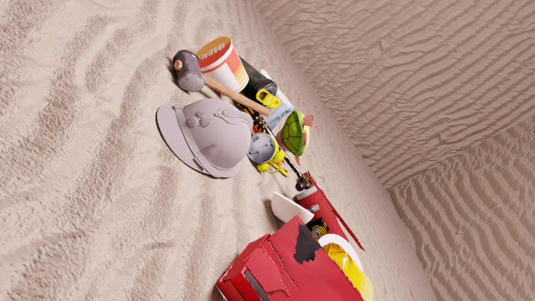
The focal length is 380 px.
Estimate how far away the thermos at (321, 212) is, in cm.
116.6
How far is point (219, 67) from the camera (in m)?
0.996
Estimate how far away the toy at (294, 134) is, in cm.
117.2
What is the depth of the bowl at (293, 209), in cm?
95.5
